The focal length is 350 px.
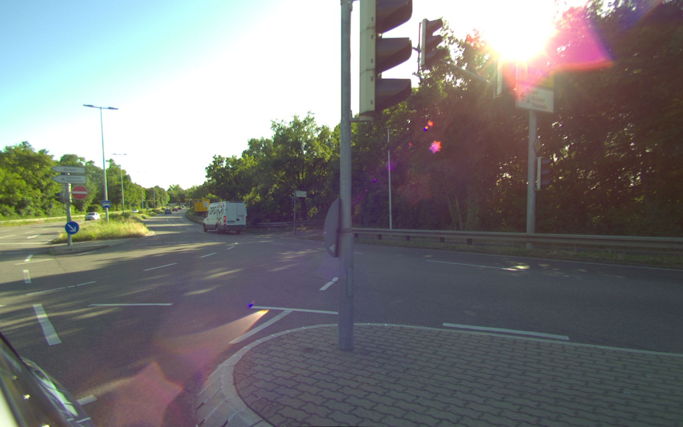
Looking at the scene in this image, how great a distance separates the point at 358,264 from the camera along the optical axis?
34.0 feet

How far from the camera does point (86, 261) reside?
41.3ft

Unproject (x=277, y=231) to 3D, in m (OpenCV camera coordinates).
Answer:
(-5.06, 1.59, 30.54)

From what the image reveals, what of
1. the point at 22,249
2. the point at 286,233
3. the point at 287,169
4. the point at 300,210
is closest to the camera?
the point at 22,249

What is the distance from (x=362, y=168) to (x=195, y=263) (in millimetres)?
16358

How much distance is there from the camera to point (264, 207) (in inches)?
1448

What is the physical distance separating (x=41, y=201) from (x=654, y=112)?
9241 cm

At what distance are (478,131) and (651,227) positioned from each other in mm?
7919

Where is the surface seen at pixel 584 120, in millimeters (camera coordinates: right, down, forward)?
(10270, -3712, 14683)

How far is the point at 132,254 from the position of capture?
1410 cm

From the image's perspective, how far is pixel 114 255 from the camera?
46.1ft

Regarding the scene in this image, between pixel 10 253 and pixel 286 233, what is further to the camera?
pixel 286 233

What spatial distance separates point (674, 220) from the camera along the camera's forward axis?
12874mm

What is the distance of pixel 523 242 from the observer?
15693 mm

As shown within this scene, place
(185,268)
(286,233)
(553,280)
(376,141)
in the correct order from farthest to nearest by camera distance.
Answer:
(286,233), (376,141), (185,268), (553,280)

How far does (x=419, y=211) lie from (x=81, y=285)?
703 inches

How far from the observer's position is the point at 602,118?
17.4 metres

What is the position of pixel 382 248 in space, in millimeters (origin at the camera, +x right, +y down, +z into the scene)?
(2049, 1537, 15705)

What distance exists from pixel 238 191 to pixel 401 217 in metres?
34.2

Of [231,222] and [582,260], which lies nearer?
[582,260]

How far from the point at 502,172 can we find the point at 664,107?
631cm

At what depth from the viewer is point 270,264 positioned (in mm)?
10648

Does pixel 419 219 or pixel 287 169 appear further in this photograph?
pixel 287 169
